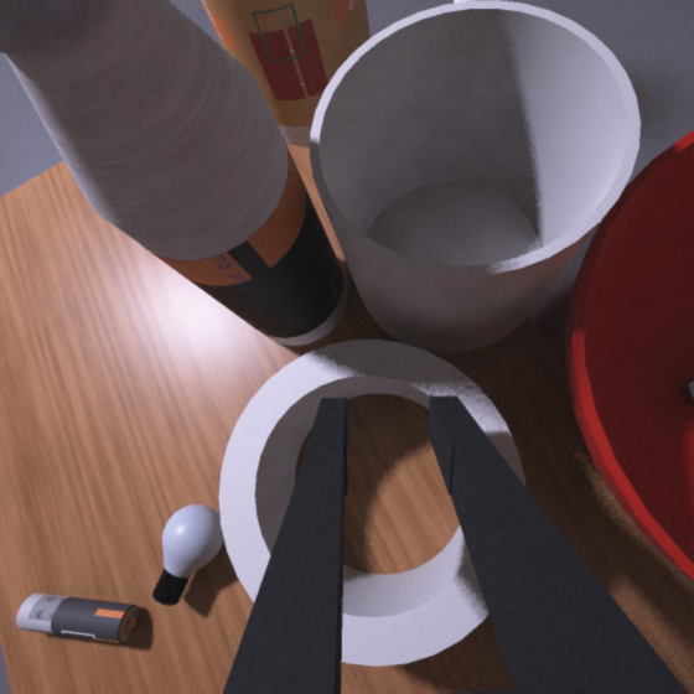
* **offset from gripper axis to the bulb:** 3 inches left, then 3 inches down
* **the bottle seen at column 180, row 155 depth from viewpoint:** 3 inches
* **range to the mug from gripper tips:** 5 inches
